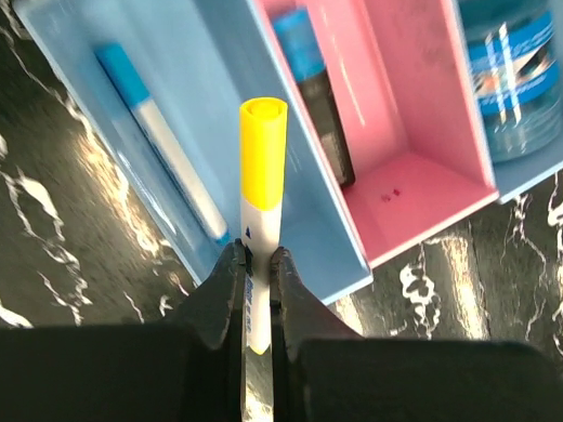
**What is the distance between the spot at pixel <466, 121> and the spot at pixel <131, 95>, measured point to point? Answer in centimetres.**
16.1 centimetres

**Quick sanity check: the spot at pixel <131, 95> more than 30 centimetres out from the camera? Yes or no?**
no

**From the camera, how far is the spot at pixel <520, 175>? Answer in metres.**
0.219 metres

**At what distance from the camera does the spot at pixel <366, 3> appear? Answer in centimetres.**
22.8 centimetres

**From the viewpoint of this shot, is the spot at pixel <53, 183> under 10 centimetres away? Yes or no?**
no

